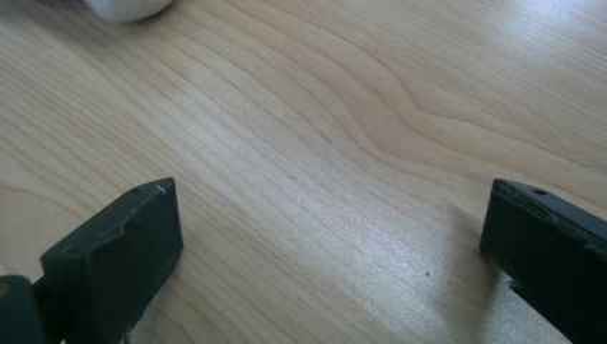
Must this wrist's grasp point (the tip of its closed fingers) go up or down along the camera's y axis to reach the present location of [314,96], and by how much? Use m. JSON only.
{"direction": "up", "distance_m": 0.037}

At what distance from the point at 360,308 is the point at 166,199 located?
0.204 ft

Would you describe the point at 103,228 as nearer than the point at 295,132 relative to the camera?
Yes

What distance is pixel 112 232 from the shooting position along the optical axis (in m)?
0.06

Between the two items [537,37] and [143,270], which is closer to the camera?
[143,270]

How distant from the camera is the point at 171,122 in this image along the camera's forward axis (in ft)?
0.39

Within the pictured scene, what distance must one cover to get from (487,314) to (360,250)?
4.0cm

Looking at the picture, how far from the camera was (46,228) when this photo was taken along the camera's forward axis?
102 mm

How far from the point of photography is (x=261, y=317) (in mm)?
90

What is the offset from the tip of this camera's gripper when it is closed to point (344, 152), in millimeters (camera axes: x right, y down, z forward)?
(6, -13, 2)

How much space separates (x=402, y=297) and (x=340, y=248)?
0.076ft

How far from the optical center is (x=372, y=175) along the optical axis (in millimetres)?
110

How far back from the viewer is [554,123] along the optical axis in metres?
0.12

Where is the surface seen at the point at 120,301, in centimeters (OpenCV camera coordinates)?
(-3.6, 2.6, 6.2)

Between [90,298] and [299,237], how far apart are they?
0.192 ft

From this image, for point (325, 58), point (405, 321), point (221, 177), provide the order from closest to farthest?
1. point (405, 321)
2. point (221, 177)
3. point (325, 58)

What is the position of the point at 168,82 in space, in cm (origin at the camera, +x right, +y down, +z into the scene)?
(-5.6, -3.7, 12.9)

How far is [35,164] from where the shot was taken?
0.11 metres

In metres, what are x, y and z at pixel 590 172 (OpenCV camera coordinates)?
(0.103, 0.000, 0.110)

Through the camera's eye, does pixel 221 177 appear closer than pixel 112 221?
No

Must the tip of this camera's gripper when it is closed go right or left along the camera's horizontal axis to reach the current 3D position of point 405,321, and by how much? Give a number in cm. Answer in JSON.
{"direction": "right", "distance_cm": 2.1}

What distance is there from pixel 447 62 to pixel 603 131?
0.06 m

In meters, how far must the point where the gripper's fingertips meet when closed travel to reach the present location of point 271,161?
0.02

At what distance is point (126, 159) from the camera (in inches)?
4.44

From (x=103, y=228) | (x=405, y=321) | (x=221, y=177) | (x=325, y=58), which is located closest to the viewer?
(x=103, y=228)

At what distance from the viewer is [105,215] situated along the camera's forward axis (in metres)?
0.07

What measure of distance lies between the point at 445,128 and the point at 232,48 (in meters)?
0.10
